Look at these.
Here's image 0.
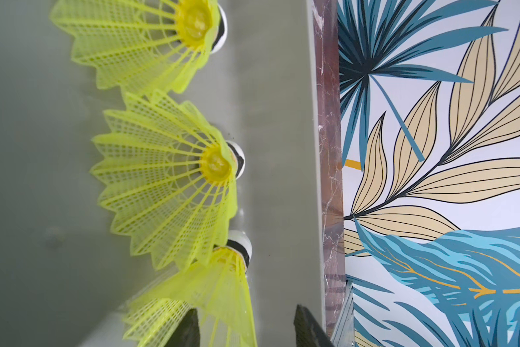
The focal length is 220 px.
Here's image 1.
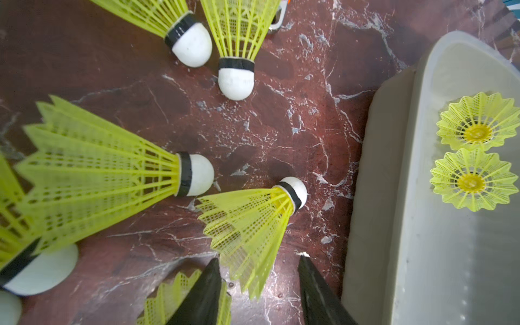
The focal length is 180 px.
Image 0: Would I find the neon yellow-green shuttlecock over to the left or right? left
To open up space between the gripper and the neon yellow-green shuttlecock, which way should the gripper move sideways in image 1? left
